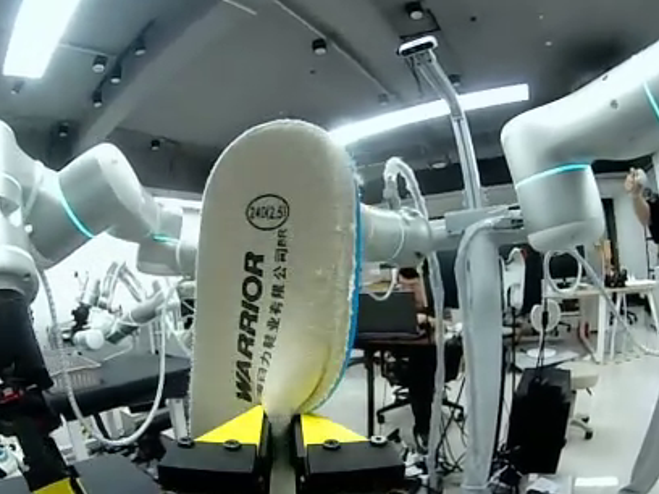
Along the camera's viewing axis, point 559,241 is 14 inches out.
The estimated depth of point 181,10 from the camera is 85 inches.
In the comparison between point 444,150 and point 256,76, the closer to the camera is point 256,76.
